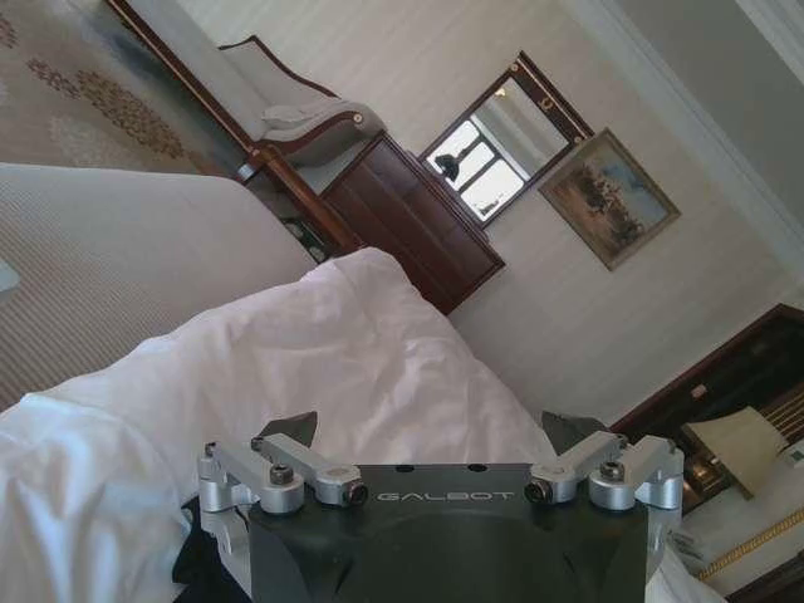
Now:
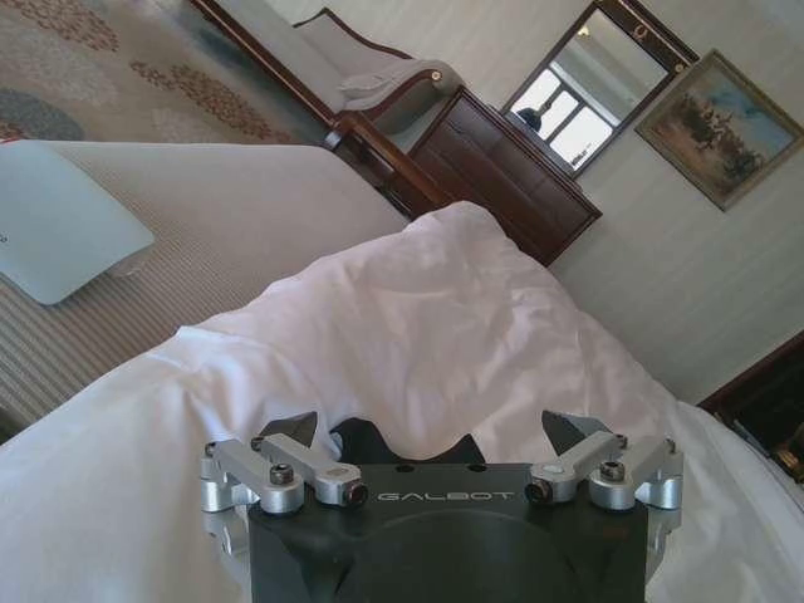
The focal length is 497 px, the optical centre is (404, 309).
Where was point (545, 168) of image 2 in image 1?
[456, 217]
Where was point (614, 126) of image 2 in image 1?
[525, 180]
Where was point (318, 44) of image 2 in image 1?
[243, 70]
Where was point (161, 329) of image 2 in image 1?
[17, 380]
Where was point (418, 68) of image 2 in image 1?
[342, 108]
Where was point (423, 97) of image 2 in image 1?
[345, 136]
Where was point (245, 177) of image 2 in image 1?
[141, 209]
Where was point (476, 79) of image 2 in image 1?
[398, 124]
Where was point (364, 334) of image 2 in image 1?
[235, 399]
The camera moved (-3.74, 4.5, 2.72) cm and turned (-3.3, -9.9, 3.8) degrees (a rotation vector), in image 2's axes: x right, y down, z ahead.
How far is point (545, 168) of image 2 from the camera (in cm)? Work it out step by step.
Same point in image 1: (456, 217)
Lens distortion: small
Without the rotation = (456, 217) rotated by (3.3, 9.9, -3.8) degrees = (539, 177)
Disparity in y = 177 - 168 = 9 px, too small to triangulate
Depth ≈ 296.9 cm
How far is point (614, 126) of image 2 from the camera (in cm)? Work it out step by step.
Same point in image 1: (525, 180)
Lens distortion: small
Without the rotation = (525, 180) rotated by (3.3, 9.9, -3.8) degrees = (613, 129)
Disparity in y = 129 - 126 = 3 px, too small to triangulate
Depth ≈ 321.4 cm
